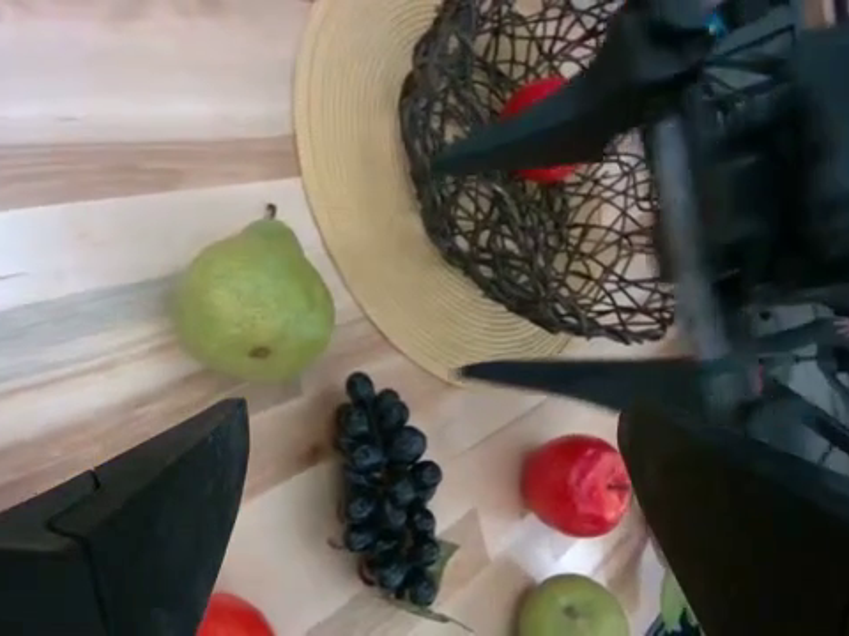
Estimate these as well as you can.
**Could you estimate how far the green pear seen at (x=572, y=608) is from the camera?
1: 64 centimeters
2: 42 centimeters**
2

**What's the distance from the claw tips to the red fruit seen at (x=575, y=474)?
1: 74 centimeters
2: 36 centimeters
3: 150 centimeters
4: 304 centimeters**
2

**Which direction, left or right, aligns the end effector with the green pear seen at (x=572, y=608)?
1: left
2: right**
2

**Which way in the onboard image, up or down, gets the tool pointing at the green pear seen at (x=572, y=608)?
1: down
2: up**
1

